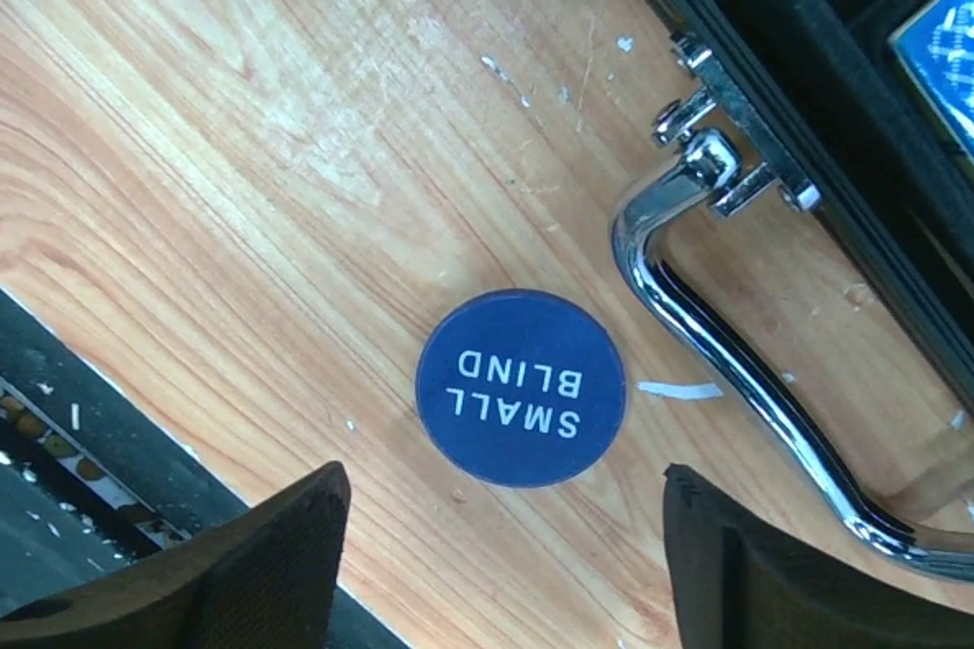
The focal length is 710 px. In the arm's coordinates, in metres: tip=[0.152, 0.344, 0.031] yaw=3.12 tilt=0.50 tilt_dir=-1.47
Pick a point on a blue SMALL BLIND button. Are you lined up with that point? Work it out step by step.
Blue SMALL BLIND button: pixel (520, 372)
Going straight down, the gripper lands at: (514, 453)
Offset right in the picture ≈ 0.002 m
Offset up in the picture ≈ 0.020 m
Picture right, in the arm's axes = (cos(yaw), sin(yaw)) = (cos(3.12), sin(3.12)) = (-1.000, 0.022)
Picture up, in the arm's axes = (-sin(yaw), cos(yaw)) = (-0.022, -1.000)
Move = offset right · picture right + offset up · picture up = 0.002 · (-1.000, 0.022) + 0.020 · (-0.022, -1.000) = (-0.002, -0.020) m
Goal = tip + move = (0.152, 0.344) + (-0.002, -0.020) = (0.150, 0.324) m
Distance to move = √((-0.002)² + (-0.020)²) = 0.02010 m
Lined up (within 0.02 m)? 0.02010 ≥ 0.02, so no
